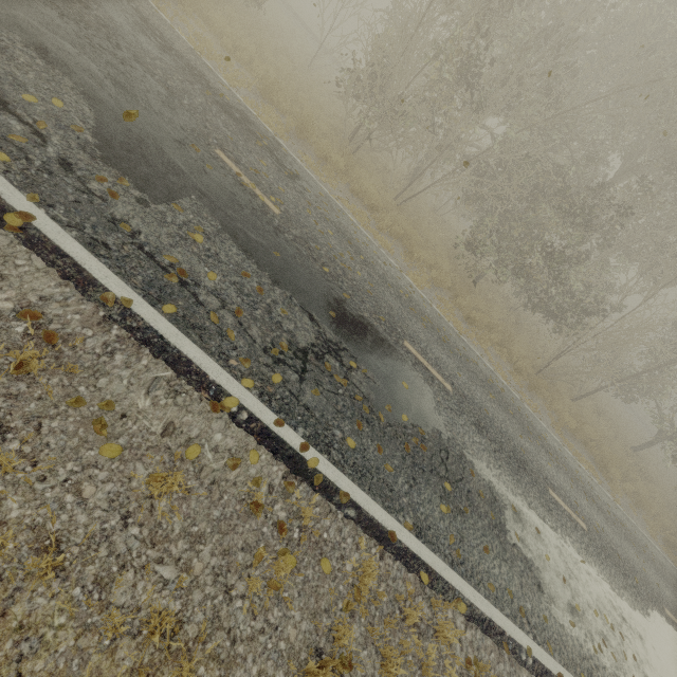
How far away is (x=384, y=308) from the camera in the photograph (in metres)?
7.20

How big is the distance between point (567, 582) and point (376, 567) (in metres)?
4.72

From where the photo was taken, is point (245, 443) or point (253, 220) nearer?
point (245, 443)

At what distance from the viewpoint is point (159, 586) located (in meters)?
2.41

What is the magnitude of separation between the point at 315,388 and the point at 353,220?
6548 millimetres

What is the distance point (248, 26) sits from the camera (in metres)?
13.7

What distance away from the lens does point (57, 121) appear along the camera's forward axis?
3908 mm

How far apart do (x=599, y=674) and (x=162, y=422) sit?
7.45 meters

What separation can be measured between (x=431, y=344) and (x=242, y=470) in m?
5.67

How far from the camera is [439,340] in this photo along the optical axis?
27.9 ft

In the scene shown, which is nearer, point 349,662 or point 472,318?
point 349,662

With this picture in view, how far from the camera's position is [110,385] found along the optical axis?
292cm

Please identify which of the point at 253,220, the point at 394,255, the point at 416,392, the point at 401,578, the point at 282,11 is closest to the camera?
the point at 401,578

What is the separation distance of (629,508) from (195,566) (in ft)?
57.8

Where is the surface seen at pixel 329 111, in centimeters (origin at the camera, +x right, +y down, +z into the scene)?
(-43, -1075, 1603)

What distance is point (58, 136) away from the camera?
3.80 metres

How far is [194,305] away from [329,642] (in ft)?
11.6

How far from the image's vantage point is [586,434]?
14.3m

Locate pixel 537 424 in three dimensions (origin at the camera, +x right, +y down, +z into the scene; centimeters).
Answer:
(621, 268, 1054)

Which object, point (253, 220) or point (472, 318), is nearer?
point (253, 220)

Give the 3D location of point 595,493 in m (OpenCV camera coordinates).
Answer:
(7.95, 4.80, 10.48)

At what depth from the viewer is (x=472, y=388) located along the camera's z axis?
26.7ft

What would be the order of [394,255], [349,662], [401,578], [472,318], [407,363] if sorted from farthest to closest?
[472,318], [394,255], [407,363], [401,578], [349,662]
